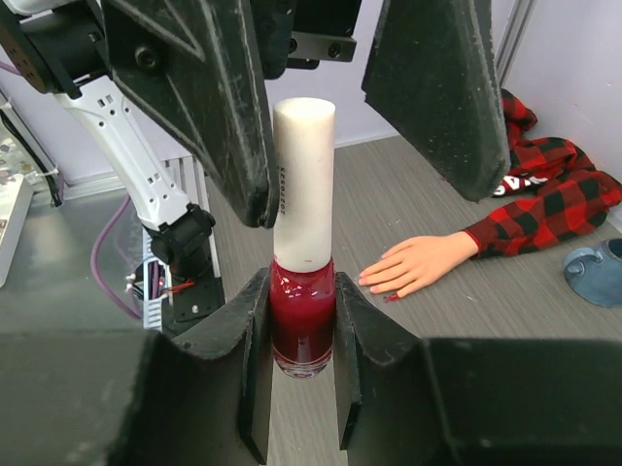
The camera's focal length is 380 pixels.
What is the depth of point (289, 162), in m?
0.088
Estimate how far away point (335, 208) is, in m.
0.732
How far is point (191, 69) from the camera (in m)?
0.092
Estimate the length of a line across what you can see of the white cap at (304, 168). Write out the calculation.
Actual size ≈ 4.4 cm
Opposite edges: (304, 98), (304, 272)
Size in pixels = 272 − 98 = 174 px
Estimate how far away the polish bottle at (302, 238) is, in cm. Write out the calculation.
Actual size ≈ 1.5 cm
Opposite edges: (274, 238), (330, 238)
Size in pixels = 330 − 274 = 56 px
Depth = focal length × actual size / size in pixels = 380 × 1.5 / 56 = 10.2 cm
